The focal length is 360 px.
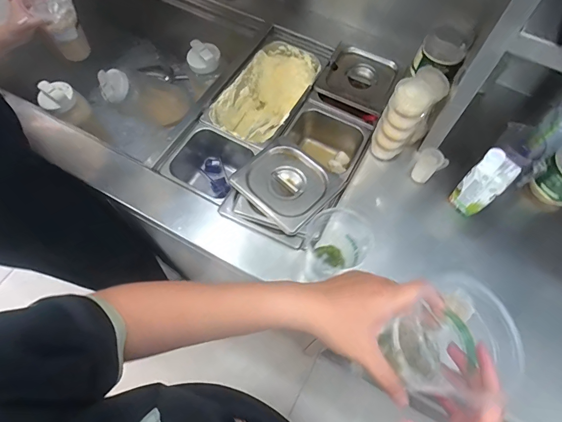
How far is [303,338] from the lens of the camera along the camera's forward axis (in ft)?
4.129

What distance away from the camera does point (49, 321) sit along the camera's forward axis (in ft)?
0.842

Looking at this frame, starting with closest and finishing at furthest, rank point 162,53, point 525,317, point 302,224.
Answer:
point 302,224, point 525,317, point 162,53

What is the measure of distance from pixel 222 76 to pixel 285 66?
6.68 inches

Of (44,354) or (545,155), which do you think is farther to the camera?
(545,155)

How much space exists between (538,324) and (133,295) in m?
0.789

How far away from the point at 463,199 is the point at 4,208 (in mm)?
898

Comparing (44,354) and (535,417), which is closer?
(44,354)

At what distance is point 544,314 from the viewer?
73.8 cm

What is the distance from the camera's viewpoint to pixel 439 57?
0.751m

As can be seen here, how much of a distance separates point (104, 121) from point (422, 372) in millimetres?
1221

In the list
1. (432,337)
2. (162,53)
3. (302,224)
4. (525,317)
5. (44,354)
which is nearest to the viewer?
(44,354)

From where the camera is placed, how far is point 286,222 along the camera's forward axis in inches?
26.82

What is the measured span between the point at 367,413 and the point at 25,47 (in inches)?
55.04

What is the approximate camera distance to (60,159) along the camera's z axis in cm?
81.2

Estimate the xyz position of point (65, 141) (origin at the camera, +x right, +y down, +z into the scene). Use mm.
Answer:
(-476, -154, 797)

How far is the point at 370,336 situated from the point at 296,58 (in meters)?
0.765

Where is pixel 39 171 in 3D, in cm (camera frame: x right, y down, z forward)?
(-47.7, -7.7, 71.3)

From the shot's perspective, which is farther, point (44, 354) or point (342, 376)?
point (342, 376)

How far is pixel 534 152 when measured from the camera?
697 mm

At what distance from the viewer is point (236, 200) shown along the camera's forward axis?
0.696 meters

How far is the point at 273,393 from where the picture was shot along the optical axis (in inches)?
48.88

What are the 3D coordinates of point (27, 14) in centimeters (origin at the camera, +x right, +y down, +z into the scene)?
(-51.0, -39.4, 72.6)
